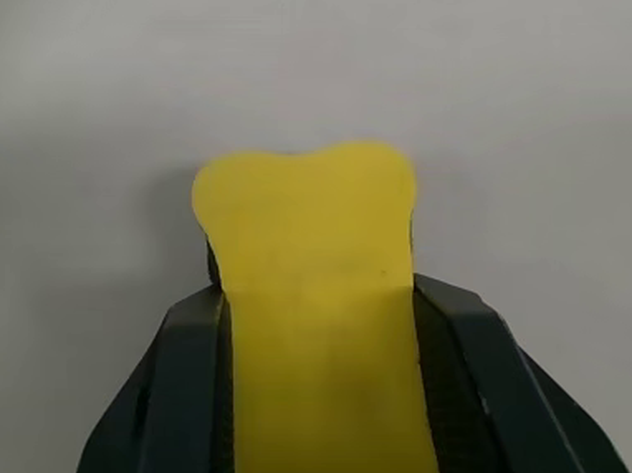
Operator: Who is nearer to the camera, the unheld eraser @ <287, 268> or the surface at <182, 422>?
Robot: Not in view
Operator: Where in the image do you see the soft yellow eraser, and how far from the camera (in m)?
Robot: <315, 348>, 0.089m
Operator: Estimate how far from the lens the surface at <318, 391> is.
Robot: ~0.085m
